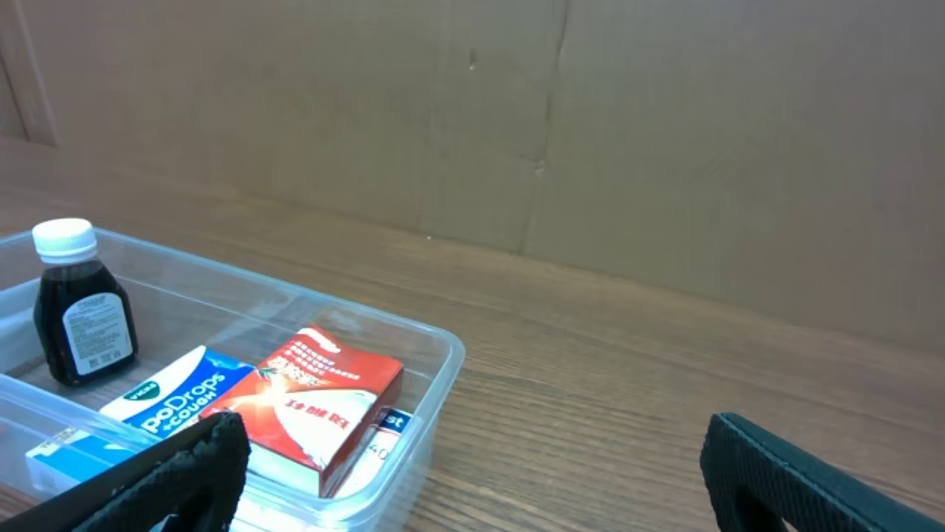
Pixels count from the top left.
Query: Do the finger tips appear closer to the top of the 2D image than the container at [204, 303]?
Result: no
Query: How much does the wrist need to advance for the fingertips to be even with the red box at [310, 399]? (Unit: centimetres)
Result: 12.8cm
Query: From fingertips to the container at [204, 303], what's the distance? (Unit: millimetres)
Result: 306mm
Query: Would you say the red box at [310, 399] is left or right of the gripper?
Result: left
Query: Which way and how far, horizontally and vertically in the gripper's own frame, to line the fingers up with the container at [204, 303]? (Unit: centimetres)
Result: left 18.8cm, then down 9.4cm
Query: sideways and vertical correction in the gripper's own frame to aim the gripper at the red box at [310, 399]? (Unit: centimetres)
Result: left 8.4cm, then down 9.9cm
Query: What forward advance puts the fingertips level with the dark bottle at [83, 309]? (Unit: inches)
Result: 7.9in
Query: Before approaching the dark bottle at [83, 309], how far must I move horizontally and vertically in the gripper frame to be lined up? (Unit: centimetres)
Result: left 25.9cm, then down 8.8cm
